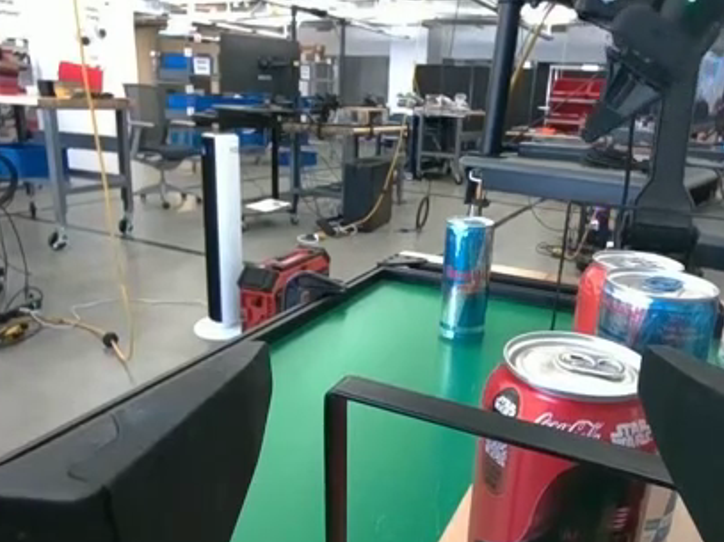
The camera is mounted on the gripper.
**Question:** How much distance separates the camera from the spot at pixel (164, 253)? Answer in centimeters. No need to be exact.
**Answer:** 355 cm

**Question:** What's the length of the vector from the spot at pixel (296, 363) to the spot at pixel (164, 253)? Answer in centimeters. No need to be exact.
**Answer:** 316 cm

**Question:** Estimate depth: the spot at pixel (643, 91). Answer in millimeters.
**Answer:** 454 mm

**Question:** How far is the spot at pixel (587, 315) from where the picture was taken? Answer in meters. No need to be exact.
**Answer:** 0.28 m

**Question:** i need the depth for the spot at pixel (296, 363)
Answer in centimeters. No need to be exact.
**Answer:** 59 cm

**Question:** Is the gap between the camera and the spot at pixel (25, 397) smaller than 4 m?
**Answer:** yep

